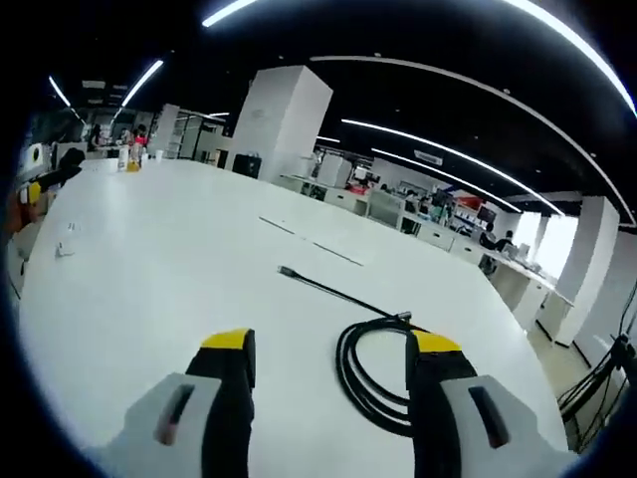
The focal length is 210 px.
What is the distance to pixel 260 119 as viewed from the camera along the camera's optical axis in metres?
2.82

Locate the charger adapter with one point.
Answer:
(68, 249)

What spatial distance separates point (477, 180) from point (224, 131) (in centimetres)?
608.9

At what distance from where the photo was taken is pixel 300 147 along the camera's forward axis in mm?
3260

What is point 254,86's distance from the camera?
2772 millimetres

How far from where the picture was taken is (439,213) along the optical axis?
16.643 feet

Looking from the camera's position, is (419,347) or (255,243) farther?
(255,243)

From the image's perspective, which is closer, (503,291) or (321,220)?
(321,220)

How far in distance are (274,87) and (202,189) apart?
3.08 m

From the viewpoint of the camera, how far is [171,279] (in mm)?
200

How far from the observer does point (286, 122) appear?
2751 mm

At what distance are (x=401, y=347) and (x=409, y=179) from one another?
5.51 meters

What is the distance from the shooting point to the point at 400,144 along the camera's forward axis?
490.9 cm

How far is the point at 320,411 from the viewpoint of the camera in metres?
0.12

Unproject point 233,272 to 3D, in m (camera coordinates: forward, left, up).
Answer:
(0.266, 0.133, -0.041)

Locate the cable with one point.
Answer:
(347,373)

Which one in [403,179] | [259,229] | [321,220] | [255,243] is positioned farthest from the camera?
[403,179]

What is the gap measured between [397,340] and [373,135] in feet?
18.97

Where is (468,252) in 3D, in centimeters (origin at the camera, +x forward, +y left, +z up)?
(192.8, -149.5, -10.7)
